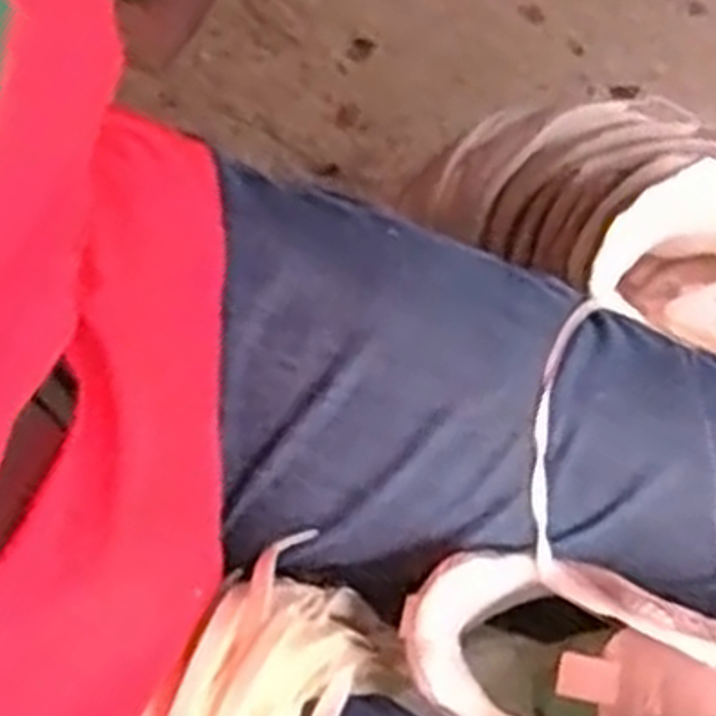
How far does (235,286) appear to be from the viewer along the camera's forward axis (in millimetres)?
467

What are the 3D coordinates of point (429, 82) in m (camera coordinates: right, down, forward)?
(0.061, -0.230, 1.036)

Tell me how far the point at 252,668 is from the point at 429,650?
76 mm

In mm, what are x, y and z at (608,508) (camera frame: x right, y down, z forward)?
(90, 54, 439)

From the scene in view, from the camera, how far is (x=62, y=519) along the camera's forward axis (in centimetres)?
33.4

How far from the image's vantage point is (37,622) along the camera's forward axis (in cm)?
32.9

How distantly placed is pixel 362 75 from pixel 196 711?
730 millimetres

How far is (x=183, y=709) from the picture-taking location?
0.405m

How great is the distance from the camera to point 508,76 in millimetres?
1026

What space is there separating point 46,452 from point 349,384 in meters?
0.142

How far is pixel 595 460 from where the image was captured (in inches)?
17.36

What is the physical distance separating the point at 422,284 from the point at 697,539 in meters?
0.137

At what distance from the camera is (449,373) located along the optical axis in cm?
45.3

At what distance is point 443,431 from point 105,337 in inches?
5.57

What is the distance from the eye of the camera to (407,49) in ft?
3.445

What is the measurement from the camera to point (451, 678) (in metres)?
0.460

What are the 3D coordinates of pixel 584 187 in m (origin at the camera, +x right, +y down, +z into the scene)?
(0.112, -0.084, 0.607)
